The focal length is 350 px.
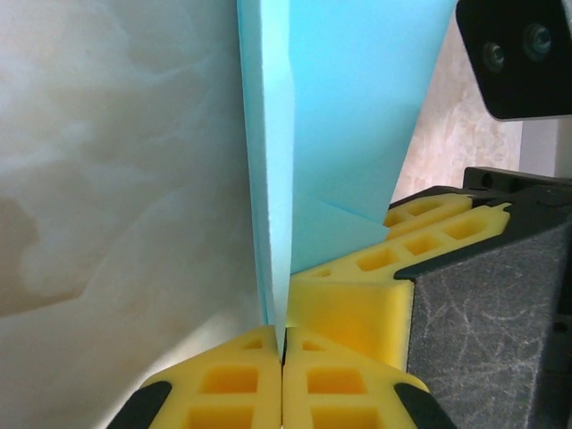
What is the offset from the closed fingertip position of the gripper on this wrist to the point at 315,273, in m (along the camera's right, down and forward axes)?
(0.009, -0.019, 0.002)

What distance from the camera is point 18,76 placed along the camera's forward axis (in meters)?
0.064

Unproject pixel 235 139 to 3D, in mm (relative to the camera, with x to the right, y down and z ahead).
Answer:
(-13, -23, 105)

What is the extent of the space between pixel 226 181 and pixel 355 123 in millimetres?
40

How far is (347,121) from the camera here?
97 mm

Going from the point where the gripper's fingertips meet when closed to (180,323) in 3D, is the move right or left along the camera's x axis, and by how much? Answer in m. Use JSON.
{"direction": "left", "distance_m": 0.028}

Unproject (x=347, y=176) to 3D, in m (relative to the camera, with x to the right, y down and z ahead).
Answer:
(0.019, -0.012, 0.100)

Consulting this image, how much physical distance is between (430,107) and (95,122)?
201mm

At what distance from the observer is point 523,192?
98 millimetres

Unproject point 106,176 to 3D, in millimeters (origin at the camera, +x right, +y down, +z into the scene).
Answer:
(-39, -9, 78)

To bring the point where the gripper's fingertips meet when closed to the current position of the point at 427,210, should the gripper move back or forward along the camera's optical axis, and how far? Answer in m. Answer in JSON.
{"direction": "forward", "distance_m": 0.019}

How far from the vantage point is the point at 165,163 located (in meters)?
0.089

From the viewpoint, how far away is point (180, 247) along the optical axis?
0.311 feet

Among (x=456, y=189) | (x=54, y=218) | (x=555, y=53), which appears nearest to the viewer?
(x=54, y=218)

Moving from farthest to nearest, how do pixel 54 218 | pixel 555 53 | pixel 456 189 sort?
pixel 456 189
pixel 555 53
pixel 54 218

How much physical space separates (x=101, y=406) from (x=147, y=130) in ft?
0.220

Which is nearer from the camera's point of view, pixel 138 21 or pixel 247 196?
pixel 138 21

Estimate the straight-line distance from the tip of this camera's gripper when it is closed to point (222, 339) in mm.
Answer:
25

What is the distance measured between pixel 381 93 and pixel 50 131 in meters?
0.081

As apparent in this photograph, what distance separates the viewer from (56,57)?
0.225 feet

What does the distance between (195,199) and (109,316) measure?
0.118ft

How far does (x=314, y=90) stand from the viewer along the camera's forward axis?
9.4cm

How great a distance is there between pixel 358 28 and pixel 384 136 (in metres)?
0.030

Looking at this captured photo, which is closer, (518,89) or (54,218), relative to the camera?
(54,218)

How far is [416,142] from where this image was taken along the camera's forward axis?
20.8 cm

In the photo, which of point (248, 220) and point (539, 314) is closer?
point (539, 314)

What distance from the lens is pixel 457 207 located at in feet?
0.345
